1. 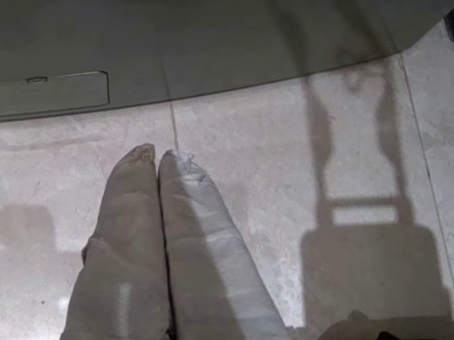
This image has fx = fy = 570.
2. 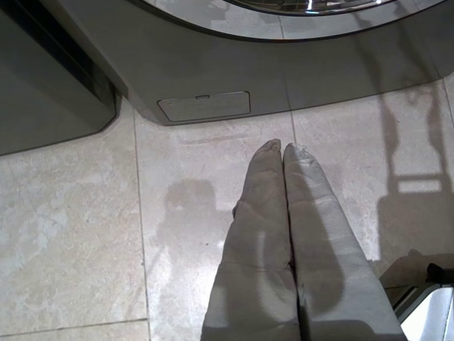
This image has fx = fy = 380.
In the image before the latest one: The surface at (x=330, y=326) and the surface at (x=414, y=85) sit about 14.1 inches from each other.
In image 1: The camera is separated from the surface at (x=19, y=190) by 29.3 inches.
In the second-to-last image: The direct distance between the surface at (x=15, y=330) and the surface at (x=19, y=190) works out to 7.4 inches.
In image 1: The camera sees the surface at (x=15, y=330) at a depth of 27.6 inches.
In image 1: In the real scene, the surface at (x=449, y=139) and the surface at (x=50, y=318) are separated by 23.4 inches, point to point.
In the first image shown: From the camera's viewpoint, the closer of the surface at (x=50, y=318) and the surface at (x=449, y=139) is the surface at (x=50, y=318).
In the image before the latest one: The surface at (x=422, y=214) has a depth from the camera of 32.8 inches.
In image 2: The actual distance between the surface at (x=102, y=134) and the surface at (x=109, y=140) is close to 0.8 inches.
